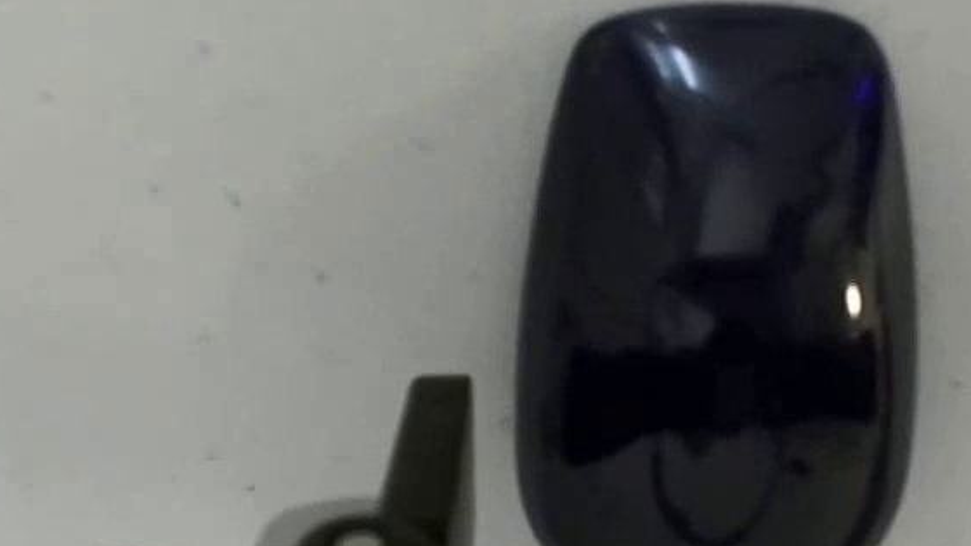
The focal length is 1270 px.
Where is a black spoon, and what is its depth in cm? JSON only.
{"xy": [715, 321], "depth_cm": 15.7}
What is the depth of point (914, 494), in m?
0.186
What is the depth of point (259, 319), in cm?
17.8
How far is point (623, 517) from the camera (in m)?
0.167
